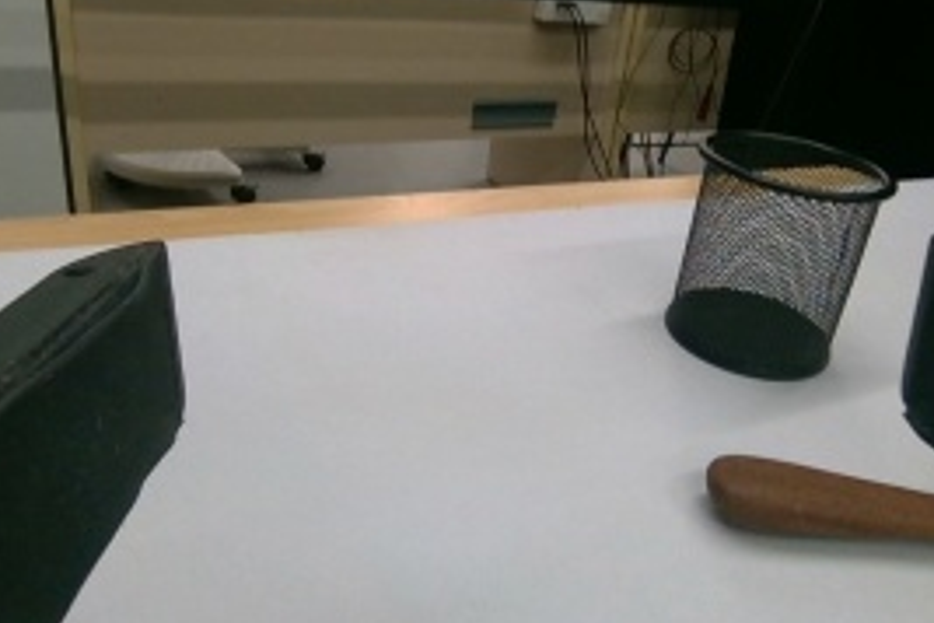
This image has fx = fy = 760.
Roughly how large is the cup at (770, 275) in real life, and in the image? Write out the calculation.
Actual size ≈ 12.4 cm
Opposite edges: (747, 371), (804, 140)
Apparent size = sqrt((804 - 747)^2 + (371 - 140)^2) = 238 px
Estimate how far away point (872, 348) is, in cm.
39.8
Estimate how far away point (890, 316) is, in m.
0.434
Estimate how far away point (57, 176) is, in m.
1.335
